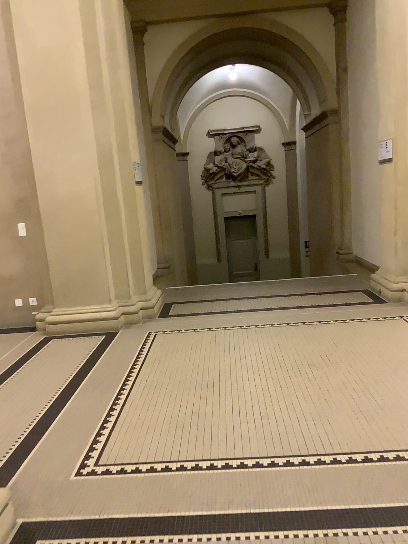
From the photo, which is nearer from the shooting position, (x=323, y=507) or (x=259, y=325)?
(x=323, y=507)

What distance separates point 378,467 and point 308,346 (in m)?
1.77

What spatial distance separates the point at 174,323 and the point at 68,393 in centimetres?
174

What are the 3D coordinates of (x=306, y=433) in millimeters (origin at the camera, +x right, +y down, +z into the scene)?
(598, 973, 2621)

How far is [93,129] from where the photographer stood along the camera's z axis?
482 centimetres

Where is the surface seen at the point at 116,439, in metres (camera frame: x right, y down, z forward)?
(-0.52, 1.05, 2.71)

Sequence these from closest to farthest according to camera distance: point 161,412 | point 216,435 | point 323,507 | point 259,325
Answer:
point 323,507, point 216,435, point 161,412, point 259,325

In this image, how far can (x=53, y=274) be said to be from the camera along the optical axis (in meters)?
4.94

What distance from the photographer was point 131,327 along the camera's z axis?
495 cm

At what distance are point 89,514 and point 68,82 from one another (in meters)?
4.02

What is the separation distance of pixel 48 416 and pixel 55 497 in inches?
36.1

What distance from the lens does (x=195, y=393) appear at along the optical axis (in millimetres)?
3256

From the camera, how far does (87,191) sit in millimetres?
4812

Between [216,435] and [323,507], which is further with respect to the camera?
[216,435]

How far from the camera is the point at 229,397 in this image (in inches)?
124

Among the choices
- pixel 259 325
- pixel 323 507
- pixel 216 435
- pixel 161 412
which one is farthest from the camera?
pixel 259 325

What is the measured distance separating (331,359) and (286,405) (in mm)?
868

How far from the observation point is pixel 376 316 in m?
4.62

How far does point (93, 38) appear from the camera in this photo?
481 cm

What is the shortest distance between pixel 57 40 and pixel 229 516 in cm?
453

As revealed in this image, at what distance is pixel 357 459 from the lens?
7.68 ft

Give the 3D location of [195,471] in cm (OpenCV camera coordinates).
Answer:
(-4, 108, 236)
